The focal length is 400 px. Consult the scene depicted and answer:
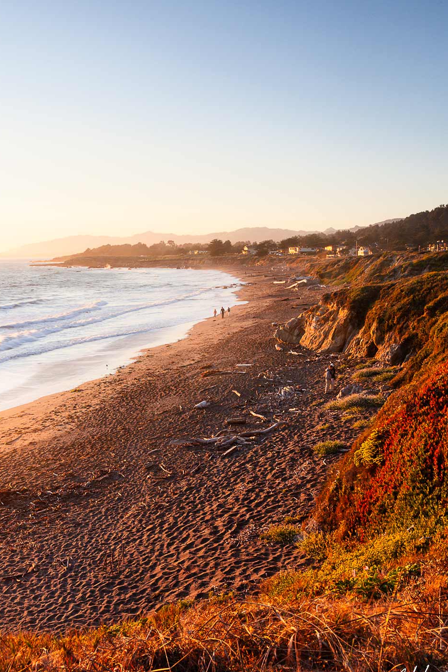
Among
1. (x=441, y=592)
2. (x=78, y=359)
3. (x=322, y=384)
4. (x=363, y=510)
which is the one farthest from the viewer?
(x=78, y=359)

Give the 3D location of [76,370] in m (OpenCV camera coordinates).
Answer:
(-9.32, 2.19, 25.36)

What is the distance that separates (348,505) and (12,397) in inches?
736

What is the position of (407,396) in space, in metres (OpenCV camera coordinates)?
(3.85, 1.26, 8.58)

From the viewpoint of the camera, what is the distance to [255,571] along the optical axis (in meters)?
7.17

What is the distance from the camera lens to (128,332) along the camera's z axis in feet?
123

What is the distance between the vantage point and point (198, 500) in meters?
10.0

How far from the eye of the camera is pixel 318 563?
6.82 meters

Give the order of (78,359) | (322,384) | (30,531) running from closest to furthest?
(30,531) < (322,384) < (78,359)

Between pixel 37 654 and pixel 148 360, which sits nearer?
pixel 37 654

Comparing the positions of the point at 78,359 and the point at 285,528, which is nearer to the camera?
the point at 285,528

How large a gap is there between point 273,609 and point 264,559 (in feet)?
13.2

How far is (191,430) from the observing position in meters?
14.2

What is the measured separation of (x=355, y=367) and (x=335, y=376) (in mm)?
1993

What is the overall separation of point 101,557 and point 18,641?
11.9 ft

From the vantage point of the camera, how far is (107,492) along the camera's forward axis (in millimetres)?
10945

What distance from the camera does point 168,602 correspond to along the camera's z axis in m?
6.66

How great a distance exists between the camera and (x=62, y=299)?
6969cm

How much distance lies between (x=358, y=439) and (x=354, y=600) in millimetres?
5092

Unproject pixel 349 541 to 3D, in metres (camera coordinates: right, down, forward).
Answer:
(2.07, 3.38, 6.78)

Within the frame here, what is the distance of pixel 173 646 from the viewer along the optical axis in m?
3.35

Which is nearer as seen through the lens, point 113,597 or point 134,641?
point 134,641

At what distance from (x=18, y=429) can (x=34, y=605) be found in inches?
409
